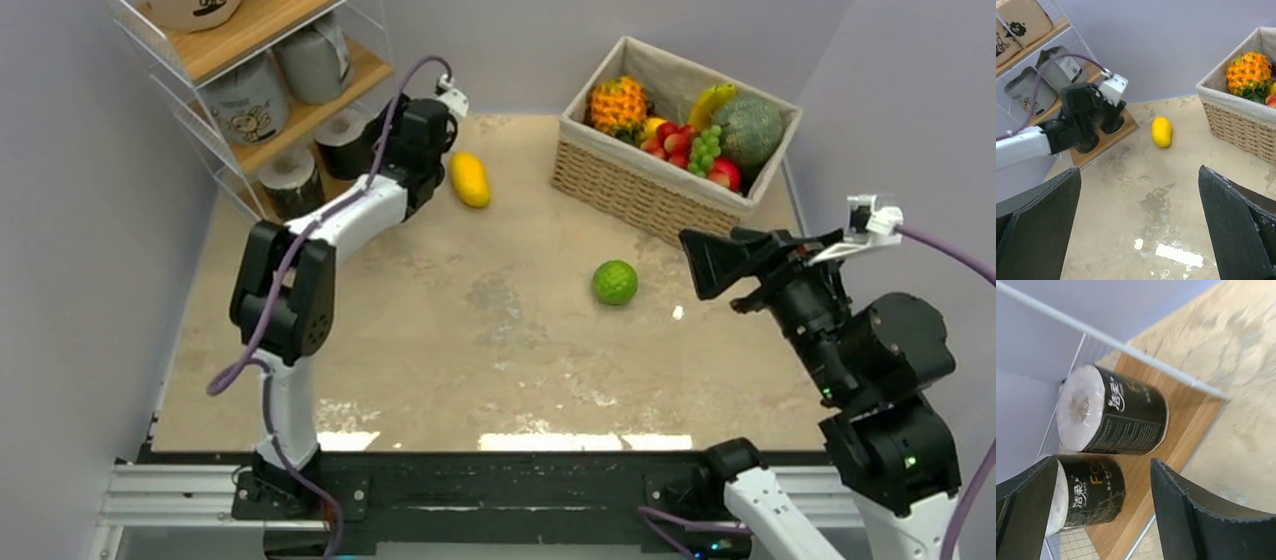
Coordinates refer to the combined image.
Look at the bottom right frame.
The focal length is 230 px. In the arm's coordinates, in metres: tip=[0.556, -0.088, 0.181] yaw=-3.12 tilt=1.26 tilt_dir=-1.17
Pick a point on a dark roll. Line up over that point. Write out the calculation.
Dark roll: pixel (1118, 418)
Going straight down, the gripper lands at: (1215, 470)
Offset right in the image ≈ -0.048 m
Offset up in the image ≈ 0.050 m
Image right, in the arm's axes = (cos(yaw), sin(yaw)) = (cos(-3.12), sin(-3.12)) = (-1.000, -0.022)
Image up, in the arm's axes = (-sin(yaw), cos(yaw)) = (0.022, -1.000)
Move = offset right × image right + offset up × image up = -0.048 × (-1.000, -0.022) + 0.050 × (0.022, -1.000) = (0.049, -0.049) m
Goal = tip + move = (0.556, -0.088) + (0.049, -0.049) = (0.605, -0.137) m
Distance to move = √(0.049² + (-0.049)²) = 0.069 m
Lined up to begin with (within 0.02 m)? 0.069 ≥ 0.02, so no
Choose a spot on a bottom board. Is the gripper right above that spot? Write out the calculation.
Bottom board: pixel (1192, 422)
Going straight down, the gripper lands at: (1215, 470)
Offset right in the image ≈ -0.015 m
Offset up in the image ≈ 0.053 m
Image right, in the arm's axes = (cos(yaw), sin(yaw)) = (cos(-3.12), sin(-3.12)) = (-1.000, -0.022)
Image up, in the arm's axes = (-sin(yaw), cos(yaw)) = (0.022, -1.000)
Move = offset right × image right + offset up × image up = -0.015 × (-1.000, -0.022) + 0.053 × (0.022, -1.000) = (0.016, -0.053) m
Goal = tip + move = (0.556, -0.088) + (0.016, -0.053) = (0.572, -0.141) m
Distance to move = √(0.016² + (-0.053)²) = 0.055 m
Lined up (within 0.02 m)? 0.055 ≥ 0.02, so no
